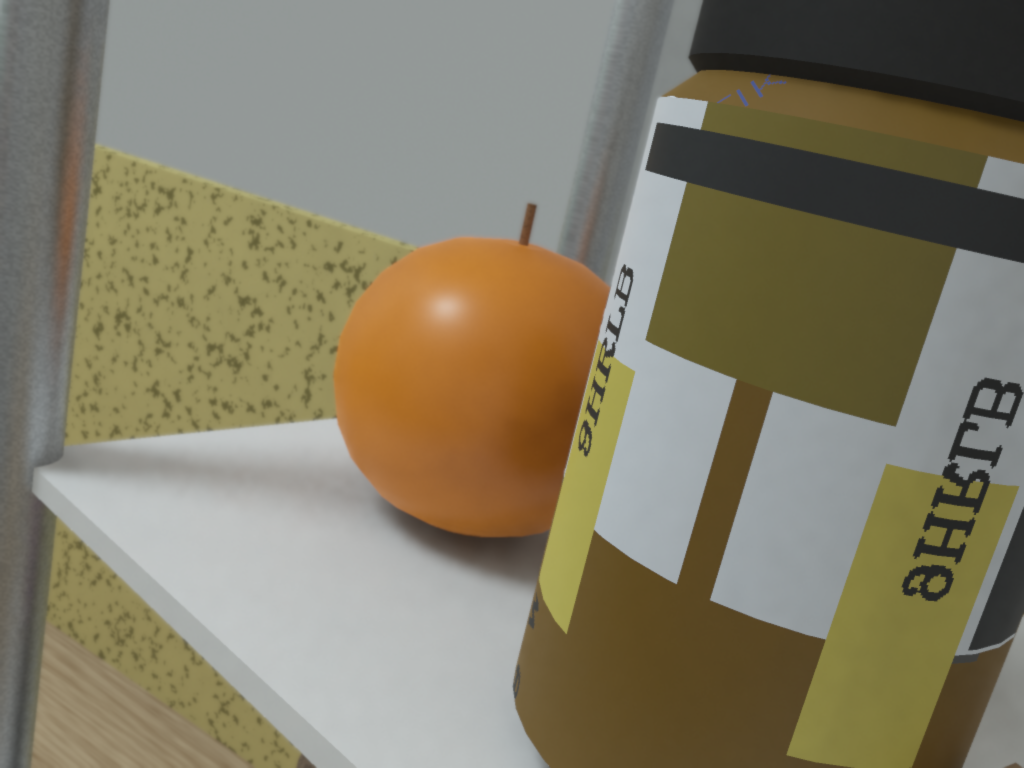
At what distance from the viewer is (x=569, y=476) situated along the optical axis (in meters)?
0.162

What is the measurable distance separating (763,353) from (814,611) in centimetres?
3.5

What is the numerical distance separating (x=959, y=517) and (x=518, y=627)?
4.19 inches

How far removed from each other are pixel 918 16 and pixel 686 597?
80 mm

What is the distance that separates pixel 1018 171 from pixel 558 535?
0.086m

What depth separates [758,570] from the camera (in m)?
0.131

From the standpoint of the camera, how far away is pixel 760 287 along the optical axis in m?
0.126

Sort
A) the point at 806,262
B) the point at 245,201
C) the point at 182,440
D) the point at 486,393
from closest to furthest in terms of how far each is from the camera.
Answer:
the point at 806,262
the point at 486,393
the point at 182,440
the point at 245,201

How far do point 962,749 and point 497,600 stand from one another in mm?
101

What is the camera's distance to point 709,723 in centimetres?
13.8

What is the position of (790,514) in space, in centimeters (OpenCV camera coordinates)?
(3.7, 1.7, 12.8)

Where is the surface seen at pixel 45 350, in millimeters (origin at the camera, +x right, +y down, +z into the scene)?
(-107, -8, 224)

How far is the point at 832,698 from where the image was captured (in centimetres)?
13.3

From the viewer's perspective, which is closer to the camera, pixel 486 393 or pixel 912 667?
pixel 912 667

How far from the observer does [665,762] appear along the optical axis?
142mm

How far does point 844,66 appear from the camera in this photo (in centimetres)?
12.1

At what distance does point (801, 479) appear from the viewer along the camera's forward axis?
127 mm

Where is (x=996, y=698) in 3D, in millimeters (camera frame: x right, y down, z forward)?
(113, 73, 226)

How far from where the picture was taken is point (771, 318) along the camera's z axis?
126mm

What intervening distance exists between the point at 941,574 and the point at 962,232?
0.045 metres

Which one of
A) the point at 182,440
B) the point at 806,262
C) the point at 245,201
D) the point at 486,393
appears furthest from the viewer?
the point at 245,201

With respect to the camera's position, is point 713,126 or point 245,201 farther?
point 245,201
